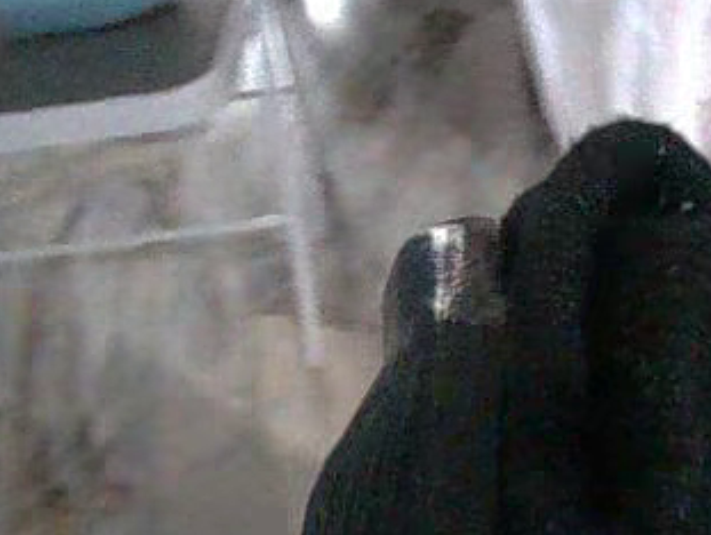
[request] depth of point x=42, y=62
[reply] It's 99.3 cm away.
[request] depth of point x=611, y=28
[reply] It's 87.9 cm away.
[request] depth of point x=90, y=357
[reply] It's 122.8 cm away.
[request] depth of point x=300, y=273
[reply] It's 112.0 cm away.
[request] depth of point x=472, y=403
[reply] It's 6.6 cm away.
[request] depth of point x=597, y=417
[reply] It's 6.4 cm away.
